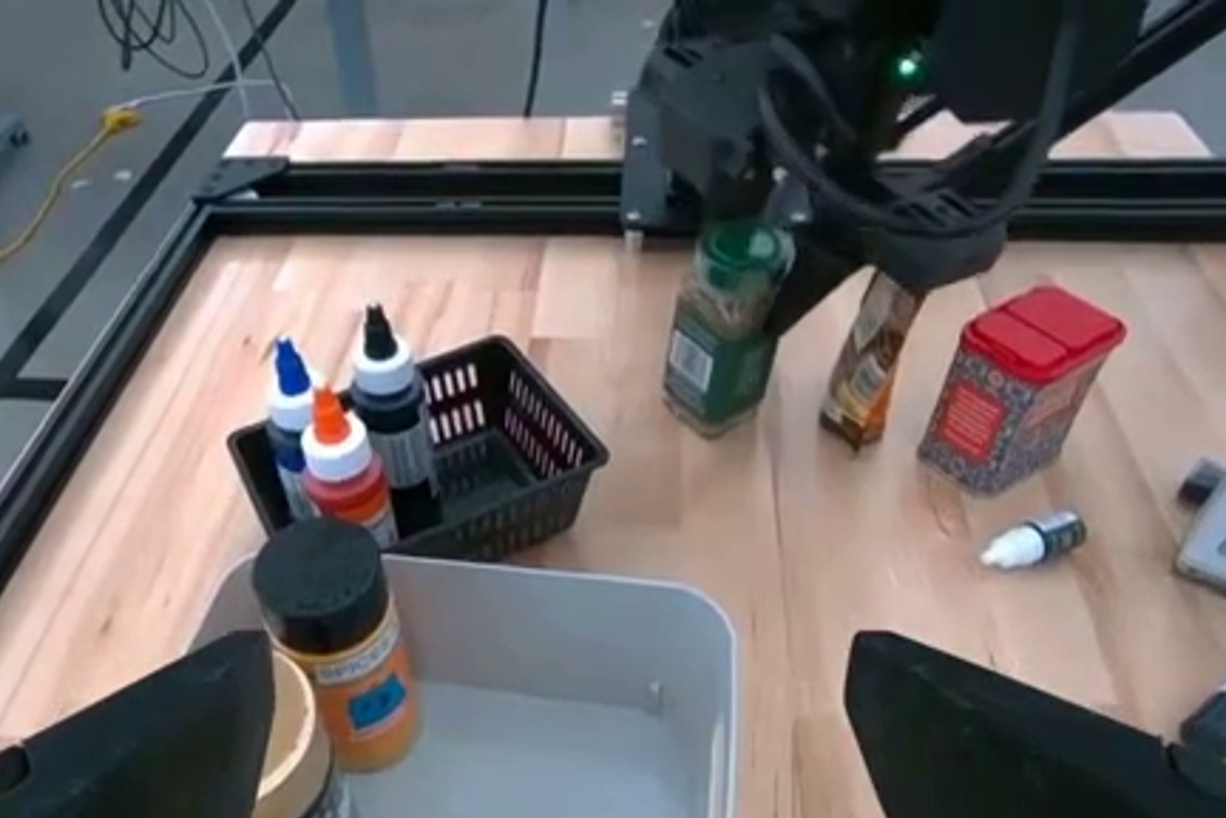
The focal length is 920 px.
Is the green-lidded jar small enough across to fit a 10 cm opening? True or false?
True
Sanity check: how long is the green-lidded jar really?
Around 11.7 cm
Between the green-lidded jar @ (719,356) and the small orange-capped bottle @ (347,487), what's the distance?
Around 20.7 cm
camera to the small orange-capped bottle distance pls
Around 38.7 cm
